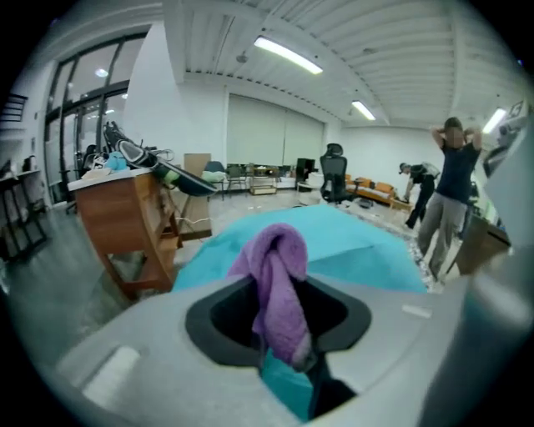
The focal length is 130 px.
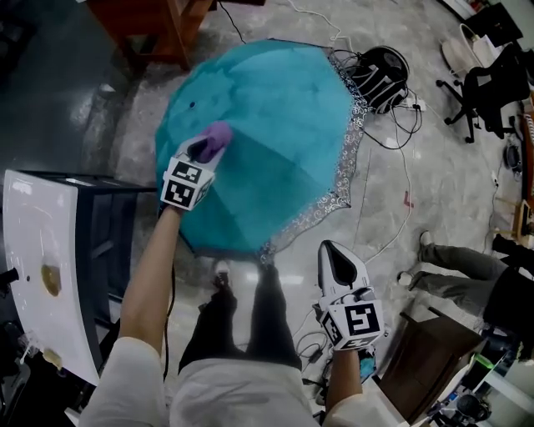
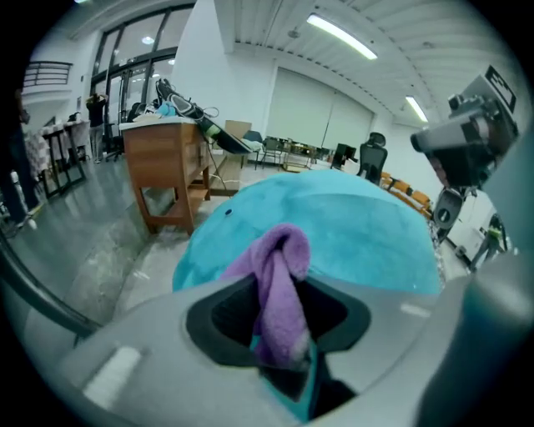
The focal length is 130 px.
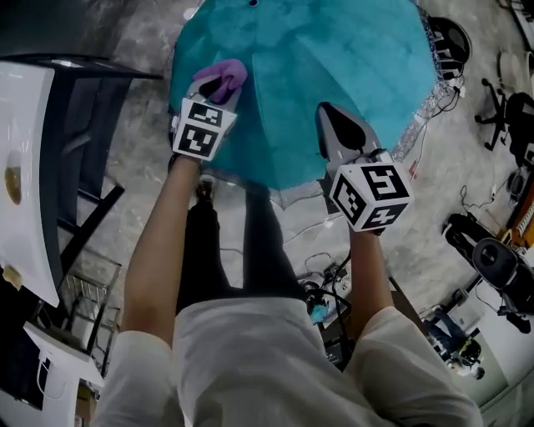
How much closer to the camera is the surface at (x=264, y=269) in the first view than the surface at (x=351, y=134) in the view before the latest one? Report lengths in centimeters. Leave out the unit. 321
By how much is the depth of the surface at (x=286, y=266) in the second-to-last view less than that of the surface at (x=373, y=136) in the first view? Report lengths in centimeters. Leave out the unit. 329
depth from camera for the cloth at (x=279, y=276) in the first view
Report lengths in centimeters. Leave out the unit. 8
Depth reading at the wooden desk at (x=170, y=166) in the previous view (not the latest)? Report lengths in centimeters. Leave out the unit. 55
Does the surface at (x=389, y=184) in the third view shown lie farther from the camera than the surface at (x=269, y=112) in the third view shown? yes
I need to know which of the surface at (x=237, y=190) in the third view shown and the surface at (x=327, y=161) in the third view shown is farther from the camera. surface at (x=327, y=161) in the third view shown
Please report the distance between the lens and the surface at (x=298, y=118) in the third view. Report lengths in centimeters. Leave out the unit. 284
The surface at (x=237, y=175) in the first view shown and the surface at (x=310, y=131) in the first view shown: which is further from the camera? surface at (x=310, y=131) in the first view shown
